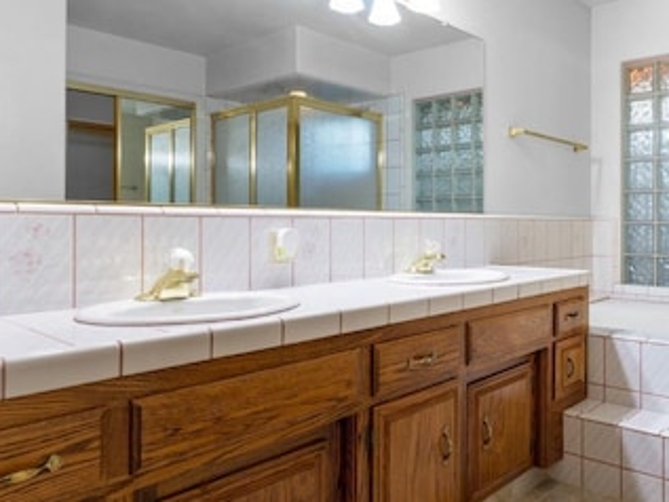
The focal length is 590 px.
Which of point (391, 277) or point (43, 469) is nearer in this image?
point (43, 469)

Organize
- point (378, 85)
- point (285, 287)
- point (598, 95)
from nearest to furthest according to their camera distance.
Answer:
point (285, 287), point (378, 85), point (598, 95)

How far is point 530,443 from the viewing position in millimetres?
1974

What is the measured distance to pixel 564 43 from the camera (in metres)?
2.97

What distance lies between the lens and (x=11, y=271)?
1381 mm

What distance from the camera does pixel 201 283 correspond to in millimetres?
1647

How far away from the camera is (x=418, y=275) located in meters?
2.02

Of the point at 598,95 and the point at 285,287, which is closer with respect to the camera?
the point at 285,287

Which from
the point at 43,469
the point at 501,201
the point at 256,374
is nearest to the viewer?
the point at 43,469

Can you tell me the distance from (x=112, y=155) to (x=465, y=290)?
0.95 m

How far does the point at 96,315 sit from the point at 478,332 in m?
0.93

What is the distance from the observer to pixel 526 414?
193cm

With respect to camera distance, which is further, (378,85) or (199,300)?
(378,85)

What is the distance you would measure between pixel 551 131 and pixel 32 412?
2643mm

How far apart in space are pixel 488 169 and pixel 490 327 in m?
1.05

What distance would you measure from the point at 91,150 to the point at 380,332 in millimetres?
807

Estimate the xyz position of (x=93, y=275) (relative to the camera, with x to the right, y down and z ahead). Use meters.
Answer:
(-0.51, 0.05, 1.48)

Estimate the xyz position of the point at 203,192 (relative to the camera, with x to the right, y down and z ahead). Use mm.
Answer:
(-329, -159, 1695)

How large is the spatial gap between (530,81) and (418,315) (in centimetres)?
181

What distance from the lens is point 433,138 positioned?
7.54ft

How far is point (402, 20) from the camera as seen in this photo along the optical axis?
2152 mm

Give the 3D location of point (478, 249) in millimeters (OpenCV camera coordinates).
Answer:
(628, -4, 2448)

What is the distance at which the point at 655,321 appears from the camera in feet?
8.86
